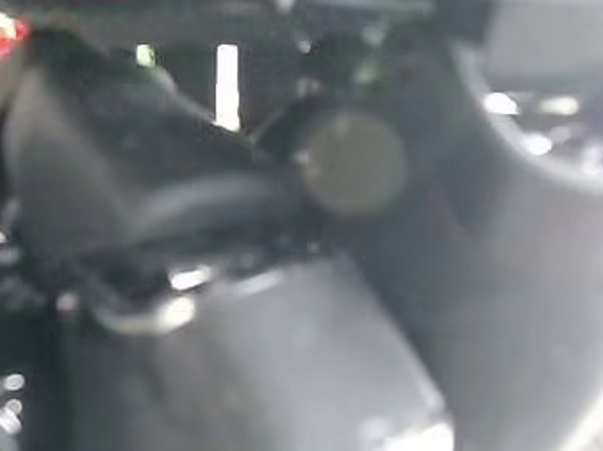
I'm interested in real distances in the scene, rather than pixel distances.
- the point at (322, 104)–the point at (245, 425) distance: 4 cm
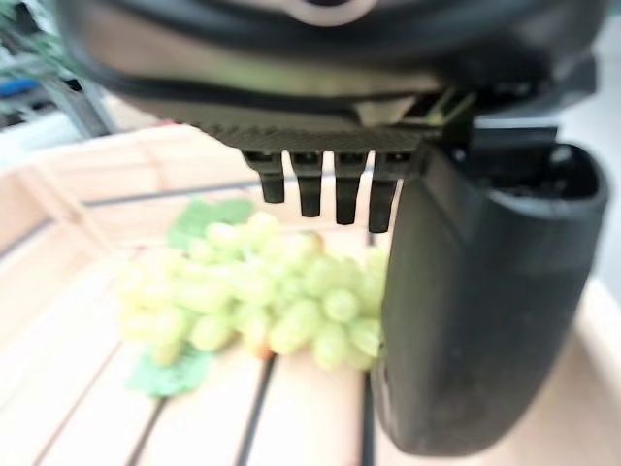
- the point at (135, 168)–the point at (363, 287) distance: 26 cm
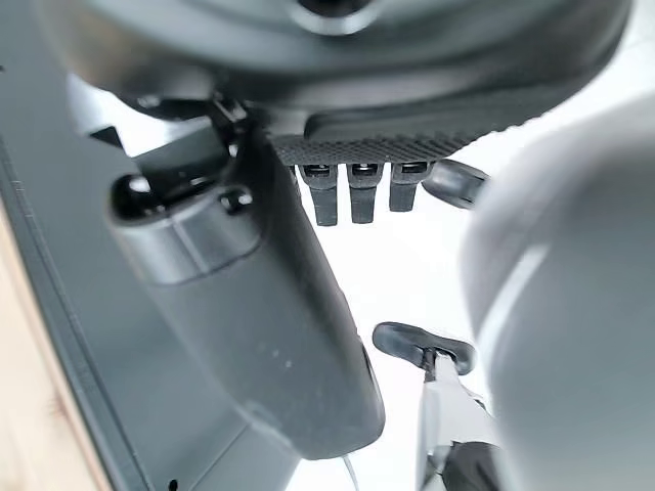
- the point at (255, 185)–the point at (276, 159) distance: 1 cm
